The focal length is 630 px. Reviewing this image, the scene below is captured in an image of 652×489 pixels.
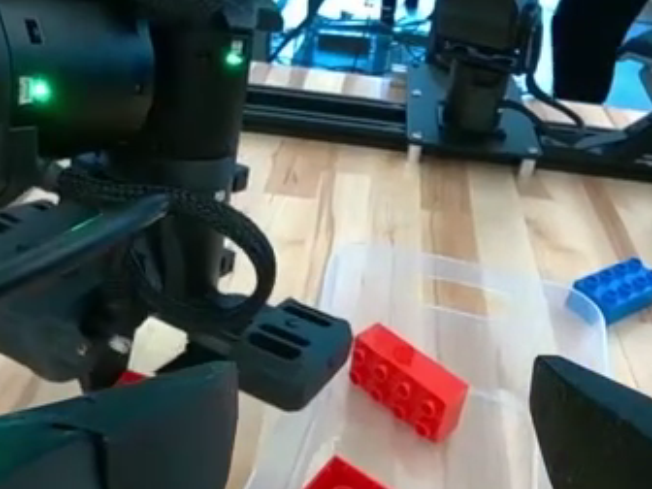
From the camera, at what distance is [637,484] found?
0.245ft

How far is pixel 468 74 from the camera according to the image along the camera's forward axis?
1.901 ft

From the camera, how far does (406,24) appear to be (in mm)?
3048

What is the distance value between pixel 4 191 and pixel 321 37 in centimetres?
293.7

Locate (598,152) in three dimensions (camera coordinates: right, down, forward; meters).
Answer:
(0.260, -0.088, 0.602)

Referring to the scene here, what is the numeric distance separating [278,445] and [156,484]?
261 mm

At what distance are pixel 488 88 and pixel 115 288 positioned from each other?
46.0 cm

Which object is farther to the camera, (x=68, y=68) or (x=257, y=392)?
(x=257, y=392)

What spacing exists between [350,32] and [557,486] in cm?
304.9

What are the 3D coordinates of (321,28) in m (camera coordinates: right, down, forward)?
(-0.021, -1.001, 2.967)

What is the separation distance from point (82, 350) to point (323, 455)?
15.6cm

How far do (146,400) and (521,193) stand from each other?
1.741 ft

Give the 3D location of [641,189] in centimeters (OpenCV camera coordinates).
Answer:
(29.8, -5.2, 59.4)

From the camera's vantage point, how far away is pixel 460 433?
0.338 meters

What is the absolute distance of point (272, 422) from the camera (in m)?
0.333

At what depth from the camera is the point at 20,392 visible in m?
0.333

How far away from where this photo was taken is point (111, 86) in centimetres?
19.4

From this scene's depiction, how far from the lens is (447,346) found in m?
0.395

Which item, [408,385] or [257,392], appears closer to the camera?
[257,392]

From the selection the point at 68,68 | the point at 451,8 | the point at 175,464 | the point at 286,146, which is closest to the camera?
the point at 175,464

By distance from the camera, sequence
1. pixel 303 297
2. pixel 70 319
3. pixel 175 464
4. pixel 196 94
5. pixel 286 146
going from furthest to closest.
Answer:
pixel 286 146 → pixel 303 297 → pixel 196 94 → pixel 70 319 → pixel 175 464

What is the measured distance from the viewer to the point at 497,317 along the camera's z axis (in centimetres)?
42.3
